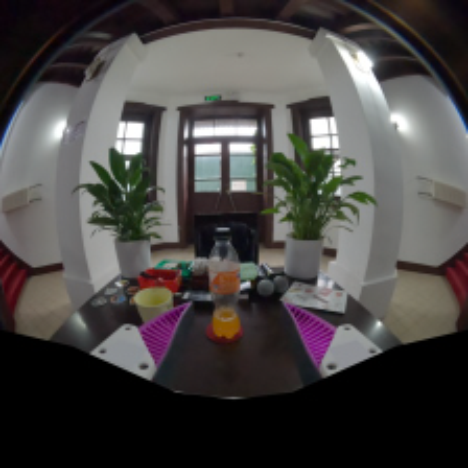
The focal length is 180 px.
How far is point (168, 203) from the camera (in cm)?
339.3
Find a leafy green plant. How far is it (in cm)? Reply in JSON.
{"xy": [312, 207], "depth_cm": 65.2}
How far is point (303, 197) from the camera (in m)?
0.693
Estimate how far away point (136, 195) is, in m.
0.554
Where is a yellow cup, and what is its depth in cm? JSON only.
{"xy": [149, 308], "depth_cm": 32.8}
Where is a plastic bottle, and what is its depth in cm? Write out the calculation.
Location: (222, 262)
Edge pixels: (209, 284), (239, 284)
Size in pixels = 239 - 209 = 30 px
True size ≈ 5.5 cm
Depth = focal length * true size / size in pixels = 180 * 5.5 / 30 = 33.0 cm
